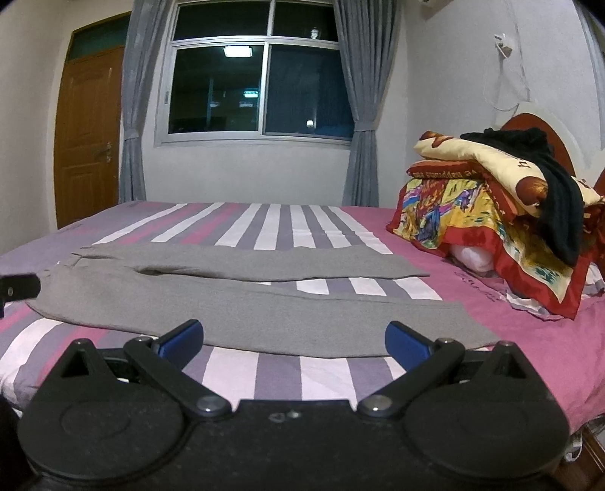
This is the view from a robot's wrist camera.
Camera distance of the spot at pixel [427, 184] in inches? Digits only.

34.5

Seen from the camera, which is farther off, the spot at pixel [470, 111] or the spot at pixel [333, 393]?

spot at pixel [470, 111]

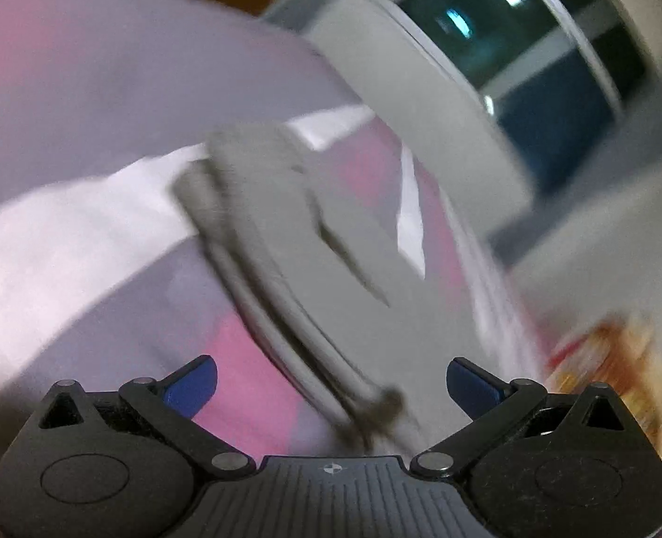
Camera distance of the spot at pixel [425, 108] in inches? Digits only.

68.1

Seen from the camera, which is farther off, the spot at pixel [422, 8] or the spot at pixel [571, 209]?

spot at pixel [571, 209]

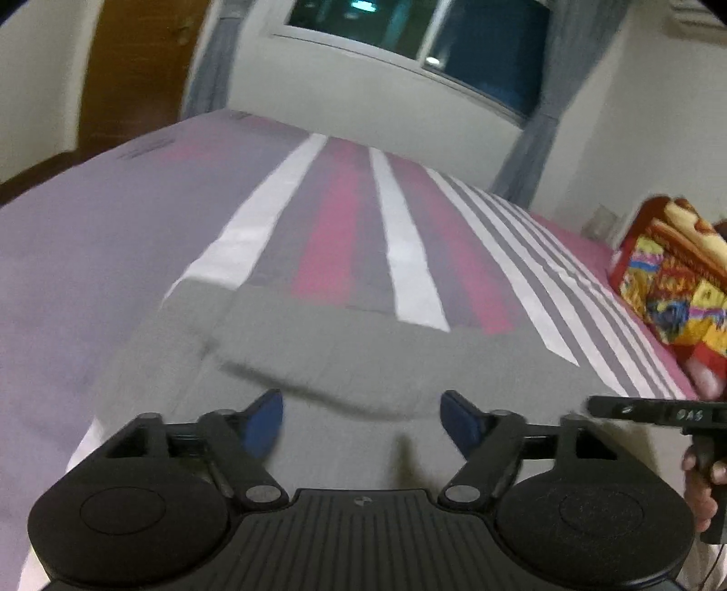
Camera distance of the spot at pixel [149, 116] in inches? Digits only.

53.6

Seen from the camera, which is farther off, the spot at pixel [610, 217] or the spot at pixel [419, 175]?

spot at pixel [610, 217]

